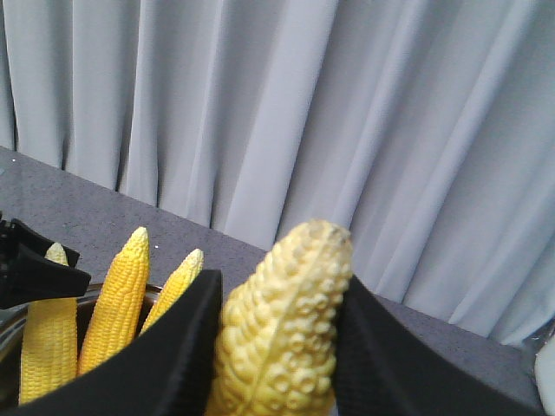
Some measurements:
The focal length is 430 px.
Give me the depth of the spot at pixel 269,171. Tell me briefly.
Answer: I'd estimate 0.737 metres.
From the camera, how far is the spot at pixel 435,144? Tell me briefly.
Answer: Its depth is about 0.634 metres.
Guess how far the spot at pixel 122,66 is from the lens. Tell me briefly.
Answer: Depth: 0.769 metres.
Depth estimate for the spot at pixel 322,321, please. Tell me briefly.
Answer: That's 0.090 metres.
